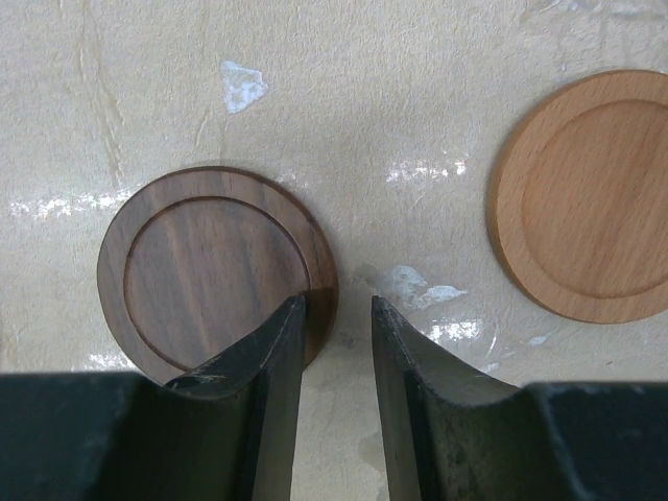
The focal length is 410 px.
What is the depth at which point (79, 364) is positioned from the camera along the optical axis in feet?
0.539

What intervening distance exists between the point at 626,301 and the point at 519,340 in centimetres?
4.1

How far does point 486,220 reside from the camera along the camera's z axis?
0.151 m

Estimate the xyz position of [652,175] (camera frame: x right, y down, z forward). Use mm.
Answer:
(111, -29, 144)

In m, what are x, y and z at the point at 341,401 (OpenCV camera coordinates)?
(0.000, 0.059, 0.166)

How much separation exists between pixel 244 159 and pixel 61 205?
7.2 centimetres

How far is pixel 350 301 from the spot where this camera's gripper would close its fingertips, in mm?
10

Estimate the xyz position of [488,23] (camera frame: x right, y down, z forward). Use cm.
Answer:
(5.1, -8.1, 14.1)

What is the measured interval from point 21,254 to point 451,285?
0.545 ft

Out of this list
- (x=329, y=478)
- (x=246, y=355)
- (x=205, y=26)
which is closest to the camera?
(x=246, y=355)

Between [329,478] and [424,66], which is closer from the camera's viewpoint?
[424,66]

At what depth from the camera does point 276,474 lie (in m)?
0.084

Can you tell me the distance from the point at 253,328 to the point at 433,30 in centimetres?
12.5

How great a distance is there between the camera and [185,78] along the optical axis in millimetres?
145

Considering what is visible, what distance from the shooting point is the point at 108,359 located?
0.164 meters

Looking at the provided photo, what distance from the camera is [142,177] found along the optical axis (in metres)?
0.151

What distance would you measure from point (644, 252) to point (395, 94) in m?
0.108

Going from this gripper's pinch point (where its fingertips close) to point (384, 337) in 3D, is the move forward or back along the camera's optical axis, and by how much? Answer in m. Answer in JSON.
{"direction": "back", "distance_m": 0.041}

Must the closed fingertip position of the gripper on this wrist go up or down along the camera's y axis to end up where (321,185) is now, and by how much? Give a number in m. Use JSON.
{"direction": "up", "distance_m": 0.044}

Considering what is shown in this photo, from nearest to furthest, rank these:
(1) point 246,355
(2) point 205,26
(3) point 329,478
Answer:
(1) point 246,355
(2) point 205,26
(3) point 329,478

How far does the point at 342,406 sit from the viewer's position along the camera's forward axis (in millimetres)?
167

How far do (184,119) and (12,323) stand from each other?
10.7 cm

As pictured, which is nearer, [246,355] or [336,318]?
[246,355]

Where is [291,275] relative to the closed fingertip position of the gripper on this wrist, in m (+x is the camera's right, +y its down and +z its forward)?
(-0.017, -0.011, 0.002)

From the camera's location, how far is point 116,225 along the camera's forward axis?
0.500 feet

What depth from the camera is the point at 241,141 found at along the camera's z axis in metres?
0.148
